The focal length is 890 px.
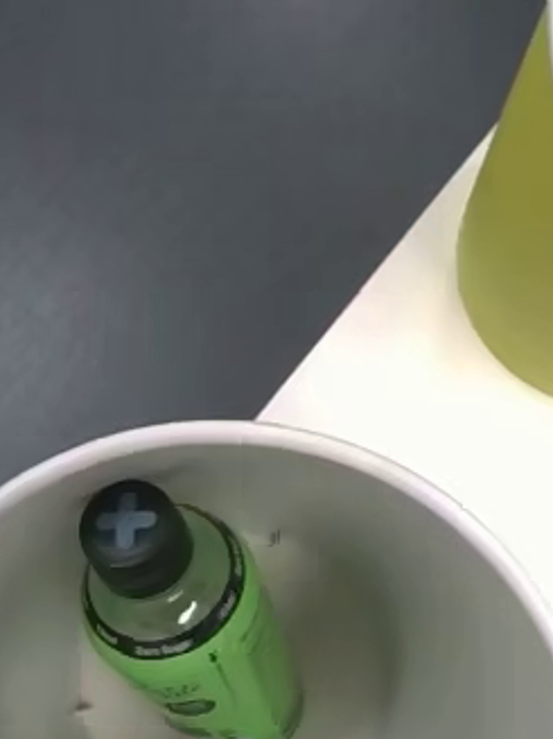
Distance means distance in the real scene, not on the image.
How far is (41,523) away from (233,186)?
43.20 inches

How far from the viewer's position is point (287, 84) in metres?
1.349

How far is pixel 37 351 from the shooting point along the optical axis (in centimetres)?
124.1

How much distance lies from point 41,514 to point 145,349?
1.010 m

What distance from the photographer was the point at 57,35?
52.88 inches

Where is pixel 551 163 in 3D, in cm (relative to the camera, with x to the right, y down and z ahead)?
(8.9, -6.6, 29.3)

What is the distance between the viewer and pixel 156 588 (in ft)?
0.873

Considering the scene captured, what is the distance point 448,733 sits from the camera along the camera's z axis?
34.0cm

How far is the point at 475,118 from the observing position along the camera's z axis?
1361mm

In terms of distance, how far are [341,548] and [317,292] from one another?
0.921m

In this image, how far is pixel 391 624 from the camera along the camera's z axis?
1.309 ft

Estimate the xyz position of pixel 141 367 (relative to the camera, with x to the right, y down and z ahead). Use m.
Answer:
(-0.190, -0.001, 1.248)

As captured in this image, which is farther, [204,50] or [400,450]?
[204,50]

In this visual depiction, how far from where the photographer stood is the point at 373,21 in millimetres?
1378

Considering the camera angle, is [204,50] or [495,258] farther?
[204,50]

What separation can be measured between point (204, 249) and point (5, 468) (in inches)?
16.34

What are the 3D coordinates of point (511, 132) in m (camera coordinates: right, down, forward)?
(0.089, -0.089, 0.343)

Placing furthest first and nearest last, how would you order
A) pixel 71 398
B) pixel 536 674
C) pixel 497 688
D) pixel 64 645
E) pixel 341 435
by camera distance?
pixel 71 398 → pixel 341 435 → pixel 64 645 → pixel 497 688 → pixel 536 674

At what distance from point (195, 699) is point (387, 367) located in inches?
8.90

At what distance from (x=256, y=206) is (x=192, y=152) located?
0.122 m

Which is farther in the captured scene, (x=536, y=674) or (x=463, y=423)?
(x=463, y=423)

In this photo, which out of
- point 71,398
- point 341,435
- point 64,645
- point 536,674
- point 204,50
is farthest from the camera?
point 204,50

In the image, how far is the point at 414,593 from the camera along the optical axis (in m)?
0.331
